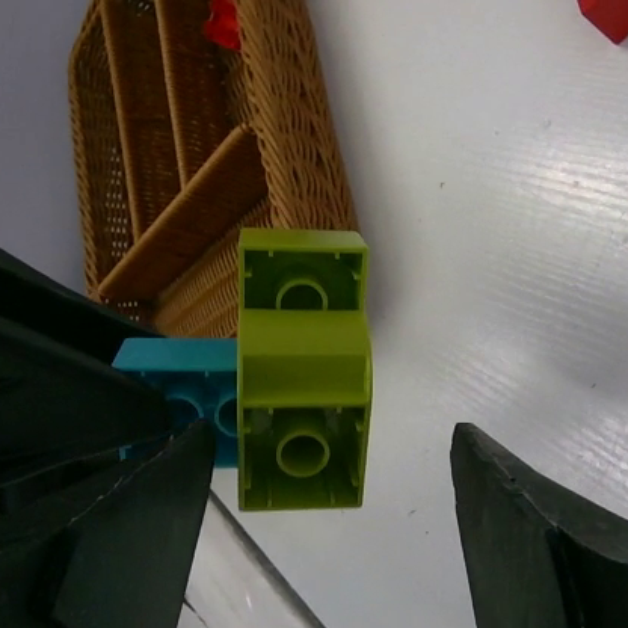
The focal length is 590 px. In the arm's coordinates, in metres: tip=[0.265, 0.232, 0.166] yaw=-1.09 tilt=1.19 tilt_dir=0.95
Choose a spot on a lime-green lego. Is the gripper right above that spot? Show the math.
Lime-green lego: at (304, 332)
Going straight down, the gripper lands at: (330, 432)
Gap right in the image ≈ 0.004 m
Gap up in the image ≈ 0.024 m
Image right, in the arm's axes = (cos(yaw), sin(yaw)) = (cos(-1.09), sin(-1.09)) = (0.462, -0.887)
Image up, in the arm's axes = (-sin(yaw), cos(yaw)) = (0.887, 0.462)
Move = gap right × image right + gap up × image up = 0.004 × (0.462, -0.887) + 0.024 × (0.887, 0.462) = (0.023, 0.008) m
Target = tip + move = (0.265, 0.232) + (0.023, 0.008) = (0.288, 0.240) m
Distance to move = √(0.023² + 0.008²) = 0.024 m
Lined up (within 0.02 m)? 0.024 ≥ 0.02, so no
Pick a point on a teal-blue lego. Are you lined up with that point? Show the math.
Teal-blue lego: at (193, 370)
Going straight down, the gripper lands at: (330, 432)
Gap right in the image ≈ -0.021 m
Gap up in the image ≈ 0.016 m
Image right, in the arm's axes = (cos(yaw), sin(yaw)) = (cos(-1.09), sin(-1.09)) = (0.462, -0.887)
Image up, in the arm's axes = (-sin(yaw), cos(yaw)) = (0.887, 0.462)
Move = gap right × image right + gap up × image up = -0.021 × (0.462, -0.887) + 0.016 × (0.887, 0.462) = (0.004, 0.026) m
Target = tip + move = (0.265, 0.232) + (0.004, 0.026) = (0.269, 0.258) m
Distance to move = √(0.004² + 0.026²) = 0.026 m
Lined up (within 0.02 m)? 0.026 ≥ 0.02, so no
